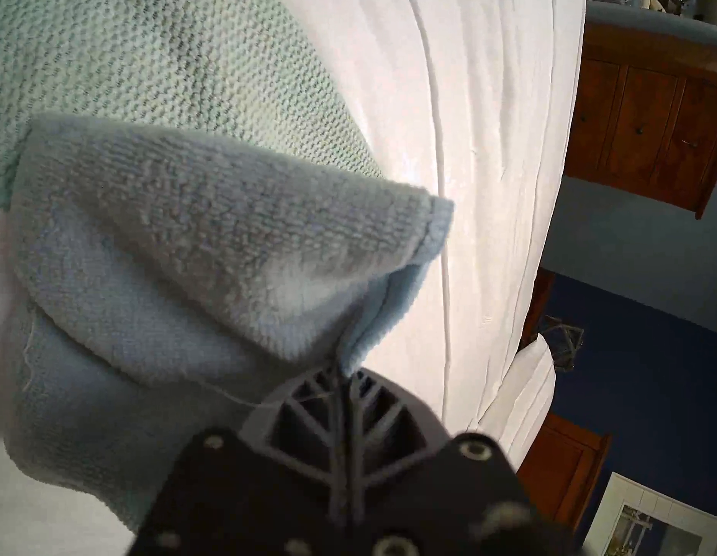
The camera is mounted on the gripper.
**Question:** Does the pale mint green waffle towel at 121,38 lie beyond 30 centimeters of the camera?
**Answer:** No

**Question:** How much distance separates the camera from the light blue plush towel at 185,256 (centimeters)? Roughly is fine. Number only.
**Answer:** 10

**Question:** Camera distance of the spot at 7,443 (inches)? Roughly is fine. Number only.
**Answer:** 5

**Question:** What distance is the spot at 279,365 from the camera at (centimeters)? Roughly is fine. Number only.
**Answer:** 12

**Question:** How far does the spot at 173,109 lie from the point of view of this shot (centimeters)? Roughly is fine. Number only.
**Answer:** 14

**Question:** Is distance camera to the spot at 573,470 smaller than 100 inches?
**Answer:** Yes

